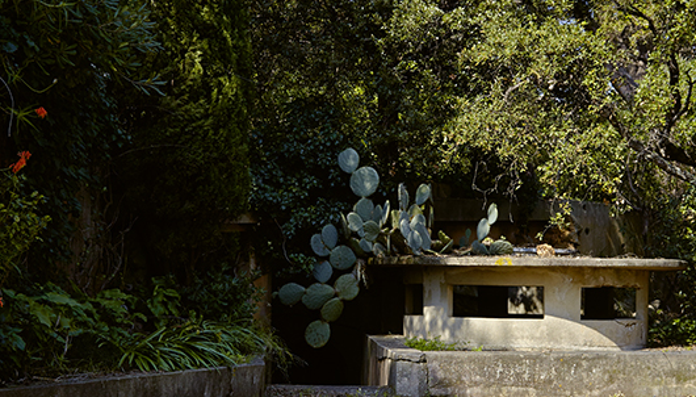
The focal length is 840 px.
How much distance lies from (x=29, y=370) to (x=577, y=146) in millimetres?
6442

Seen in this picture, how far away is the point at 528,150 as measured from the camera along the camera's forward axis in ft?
32.7

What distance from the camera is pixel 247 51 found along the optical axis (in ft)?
27.3

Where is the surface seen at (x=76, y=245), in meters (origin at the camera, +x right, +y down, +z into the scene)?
(-2.27, 0.39, 7.03)

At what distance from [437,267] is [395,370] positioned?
5.13 feet

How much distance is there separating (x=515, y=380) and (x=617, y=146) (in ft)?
10.3

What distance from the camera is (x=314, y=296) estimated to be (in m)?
9.45

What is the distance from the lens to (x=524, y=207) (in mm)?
11861

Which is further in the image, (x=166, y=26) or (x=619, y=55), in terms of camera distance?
(x=619, y=55)

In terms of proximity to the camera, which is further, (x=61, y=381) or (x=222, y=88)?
(x=222, y=88)

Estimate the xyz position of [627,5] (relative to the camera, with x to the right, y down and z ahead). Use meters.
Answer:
(3.35, -2.31, 10.09)

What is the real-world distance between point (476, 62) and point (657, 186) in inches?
125

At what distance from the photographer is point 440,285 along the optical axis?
9.20 m

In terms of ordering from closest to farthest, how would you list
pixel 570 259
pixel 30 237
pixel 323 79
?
pixel 30 237, pixel 570 259, pixel 323 79

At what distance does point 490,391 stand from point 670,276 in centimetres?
421

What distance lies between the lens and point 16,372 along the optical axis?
503 centimetres

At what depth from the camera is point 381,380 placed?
8.71m

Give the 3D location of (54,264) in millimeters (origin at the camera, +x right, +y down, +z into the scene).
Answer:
(-2229, 505, 6388)

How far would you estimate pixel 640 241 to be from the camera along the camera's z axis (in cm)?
1113

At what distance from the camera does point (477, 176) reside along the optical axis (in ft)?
38.4

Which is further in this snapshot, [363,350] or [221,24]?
[363,350]

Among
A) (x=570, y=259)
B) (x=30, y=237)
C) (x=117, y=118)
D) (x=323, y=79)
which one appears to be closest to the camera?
(x=30, y=237)

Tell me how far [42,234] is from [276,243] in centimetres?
425
